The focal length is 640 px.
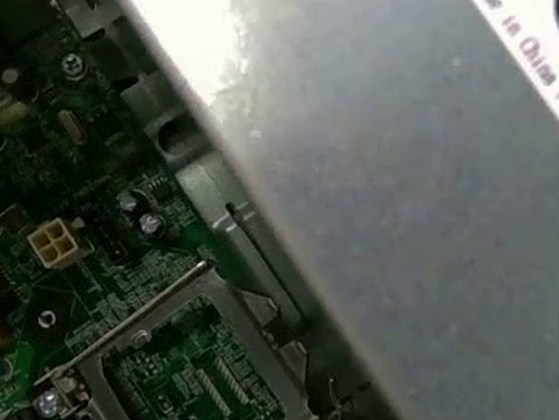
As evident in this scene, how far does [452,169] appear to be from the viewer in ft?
0.129

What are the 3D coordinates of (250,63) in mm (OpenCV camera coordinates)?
(-2, -9, 40)

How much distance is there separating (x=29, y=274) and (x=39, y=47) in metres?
0.065

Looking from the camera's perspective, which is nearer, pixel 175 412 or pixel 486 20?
pixel 486 20

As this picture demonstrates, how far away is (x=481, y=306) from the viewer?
3.9 cm

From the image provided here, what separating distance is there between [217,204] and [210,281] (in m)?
0.023

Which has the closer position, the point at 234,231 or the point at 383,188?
the point at 383,188

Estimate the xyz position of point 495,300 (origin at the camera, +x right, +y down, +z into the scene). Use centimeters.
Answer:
(1.3, 0.6, 3.9)

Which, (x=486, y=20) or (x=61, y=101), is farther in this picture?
(x=61, y=101)

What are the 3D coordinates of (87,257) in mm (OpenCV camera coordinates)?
(-53, 13, 180)

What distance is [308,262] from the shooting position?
3.9 centimetres

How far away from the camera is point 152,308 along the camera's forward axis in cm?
17.7

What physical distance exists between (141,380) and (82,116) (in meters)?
0.076

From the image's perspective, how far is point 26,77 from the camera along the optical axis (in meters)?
0.184

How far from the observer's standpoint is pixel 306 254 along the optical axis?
3.9 cm

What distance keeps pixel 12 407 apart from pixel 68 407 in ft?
0.050

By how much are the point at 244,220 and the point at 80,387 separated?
0.207ft

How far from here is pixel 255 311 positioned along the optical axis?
17.9cm

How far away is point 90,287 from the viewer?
17.9cm

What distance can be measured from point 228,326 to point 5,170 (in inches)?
2.98

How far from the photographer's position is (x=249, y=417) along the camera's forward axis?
176 millimetres
